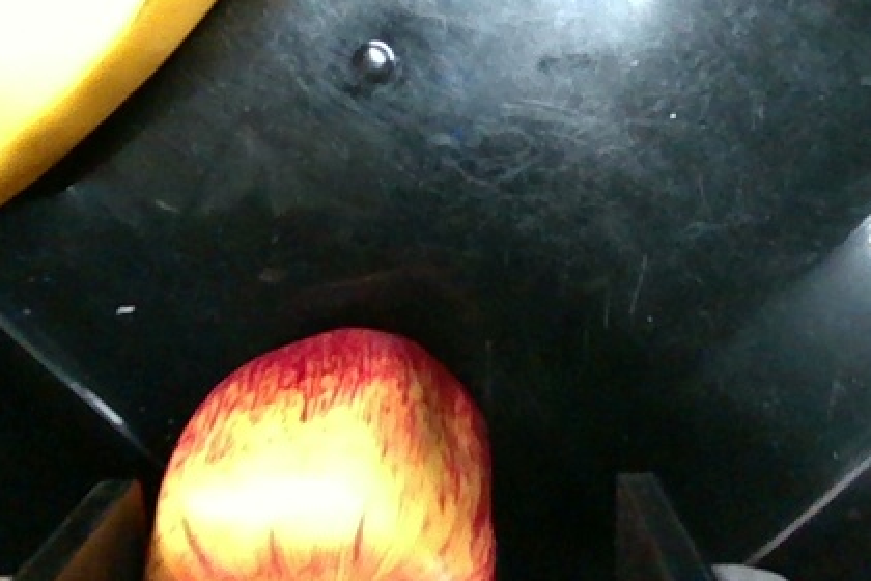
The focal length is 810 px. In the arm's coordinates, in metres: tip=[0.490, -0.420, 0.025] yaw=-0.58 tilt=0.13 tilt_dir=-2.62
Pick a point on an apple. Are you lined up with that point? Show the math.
Apple: pixel (320, 550)
Spot straight below the gripper: (385, 495)
Gap right in the image: about -0.007 m
Gap up in the image: about 0.010 m, after correcting for the viewing angle (in raw pixels, the point is below the landing spot)
Image right, in the arm's axes = (cos(yaw), sin(yaw)) = (cos(-0.58), sin(-0.58)) = (0.836, -0.548)
Image up, in the arm's axes = (-sin(yaw), cos(yaw)) = (0.548, 0.836)
Move = gap right * image right + gap up * image up = -0.007 * (0.836, -0.548) + 0.010 * (0.548, 0.836) = (0.000, 0.012) m
New position = tip + move = (0.490, -0.420) + (0.000, 0.012) = (0.490, -0.408) m
Length of the move = sqrt(0.000^2 + 0.012^2) = 0.012 m
Lined up (within 0.02 m)? 0.012 < 0.02, so yes
